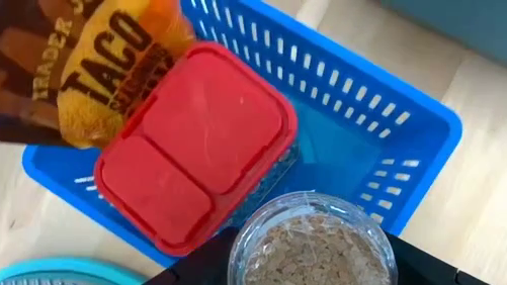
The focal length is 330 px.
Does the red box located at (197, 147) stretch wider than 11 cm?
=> No.
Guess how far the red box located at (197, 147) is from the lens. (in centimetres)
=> I'd say 10.3 cm.
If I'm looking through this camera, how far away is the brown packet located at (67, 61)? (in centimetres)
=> Roughly 9.8 cm from the viewpoint.
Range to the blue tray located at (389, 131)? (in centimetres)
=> Roughly 16.3 cm.
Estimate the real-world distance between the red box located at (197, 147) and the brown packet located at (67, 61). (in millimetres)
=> ~46 mm
